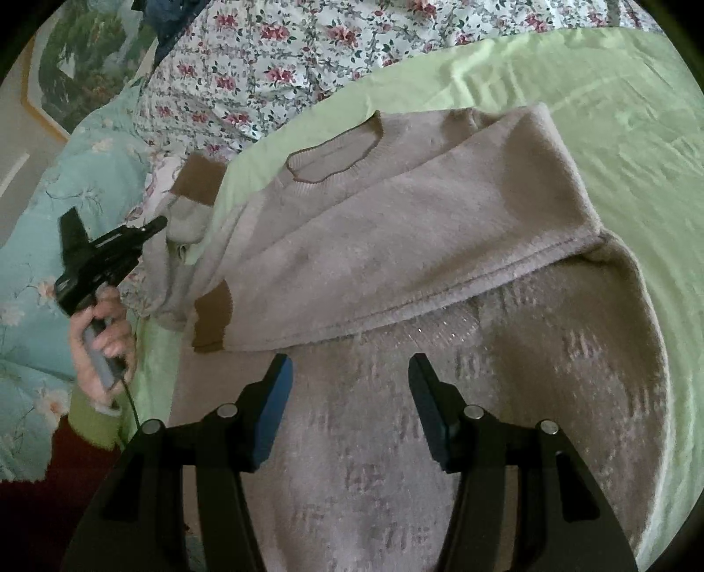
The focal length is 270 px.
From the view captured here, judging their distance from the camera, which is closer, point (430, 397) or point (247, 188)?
point (430, 397)

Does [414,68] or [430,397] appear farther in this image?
[414,68]

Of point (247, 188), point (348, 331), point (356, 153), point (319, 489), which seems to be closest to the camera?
point (319, 489)

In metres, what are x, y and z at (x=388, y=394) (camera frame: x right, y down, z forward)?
(0.025, 0.064, 0.161)

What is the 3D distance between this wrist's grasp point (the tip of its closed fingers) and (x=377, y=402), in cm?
5.0

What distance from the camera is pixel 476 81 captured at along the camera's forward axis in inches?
9.08

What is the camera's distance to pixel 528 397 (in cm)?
11.4

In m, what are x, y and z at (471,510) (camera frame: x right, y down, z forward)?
(0.027, 0.048, 0.041)

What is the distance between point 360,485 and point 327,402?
2.56 inches

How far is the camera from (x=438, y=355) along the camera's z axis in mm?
156

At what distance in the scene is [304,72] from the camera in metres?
0.386

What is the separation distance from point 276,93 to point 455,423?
0.592 metres

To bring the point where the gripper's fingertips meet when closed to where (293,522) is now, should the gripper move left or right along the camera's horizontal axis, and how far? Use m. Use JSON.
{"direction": "left", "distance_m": 0.041}

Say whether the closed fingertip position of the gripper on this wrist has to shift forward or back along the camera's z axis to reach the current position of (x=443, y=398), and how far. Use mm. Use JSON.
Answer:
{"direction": "back", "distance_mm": 48}

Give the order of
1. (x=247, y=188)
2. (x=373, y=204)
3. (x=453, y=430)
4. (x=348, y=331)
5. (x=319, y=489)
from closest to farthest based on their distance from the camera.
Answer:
1. (x=453, y=430)
2. (x=319, y=489)
3. (x=348, y=331)
4. (x=373, y=204)
5. (x=247, y=188)

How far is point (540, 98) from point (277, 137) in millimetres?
460

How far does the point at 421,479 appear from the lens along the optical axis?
0.403ft

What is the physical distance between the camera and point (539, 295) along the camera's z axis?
13.2 centimetres

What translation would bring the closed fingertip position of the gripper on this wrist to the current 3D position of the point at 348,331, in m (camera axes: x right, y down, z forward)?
(-0.001, -0.008, 0.070)

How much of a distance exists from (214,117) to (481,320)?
25.77 inches

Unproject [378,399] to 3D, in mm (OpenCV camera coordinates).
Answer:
(19, 68, 163)

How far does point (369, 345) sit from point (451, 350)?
5.8 cm

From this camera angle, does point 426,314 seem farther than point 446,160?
No

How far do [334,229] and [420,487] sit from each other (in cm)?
22.3

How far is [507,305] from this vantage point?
14.4cm

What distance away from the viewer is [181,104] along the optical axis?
43.0cm

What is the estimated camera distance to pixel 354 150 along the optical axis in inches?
12.02
